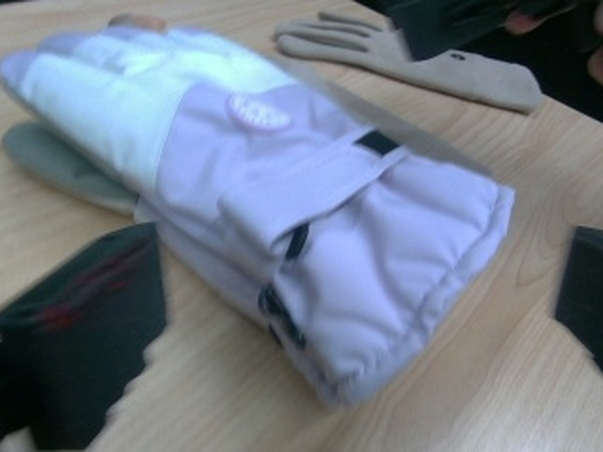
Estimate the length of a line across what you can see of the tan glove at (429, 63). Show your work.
Actual size ≈ 25.1 cm
Endpoints: (278, 26), (539, 91)
Apparent size = √((539 - 278)² + (91 - 26)²) = 269 px
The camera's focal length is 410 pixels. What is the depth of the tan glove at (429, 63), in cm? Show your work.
Distance = focal length · actual size / apparent size = 410 · 25.1 / 269 = 38.3 cm
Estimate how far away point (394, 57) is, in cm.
37.4
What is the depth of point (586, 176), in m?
0.312
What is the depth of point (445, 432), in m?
0.171
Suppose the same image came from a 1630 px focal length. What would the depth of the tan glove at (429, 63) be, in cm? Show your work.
Distance = focal length · actual size / apparent size = 1630 · 25.1 / 269 = 152.1 cm
